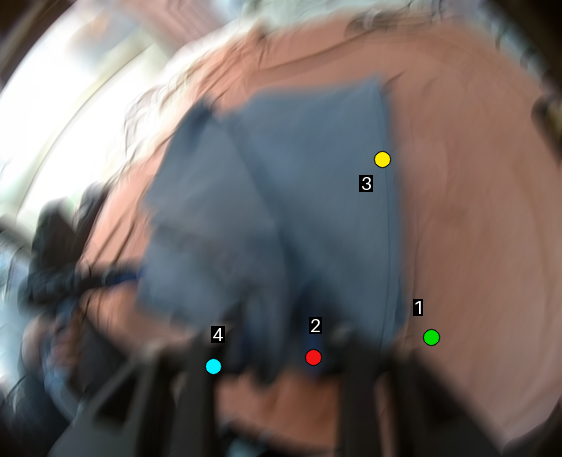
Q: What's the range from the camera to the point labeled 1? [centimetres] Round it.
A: The distance between the lens and the point labeled 1 is 12 cm.
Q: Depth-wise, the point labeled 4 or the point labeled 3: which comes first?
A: When the point labeled 4 and the point labeled 3 are compared by distance to the camera, the closer is the point labeled 4.
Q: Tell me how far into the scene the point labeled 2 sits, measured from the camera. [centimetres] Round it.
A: The camera sees the point labeled 2 at a depth of 7 cm.
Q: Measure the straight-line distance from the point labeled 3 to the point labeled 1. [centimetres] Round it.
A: Straight-line distance, the point labeled 3 to the point labeled 1: 16 cm.
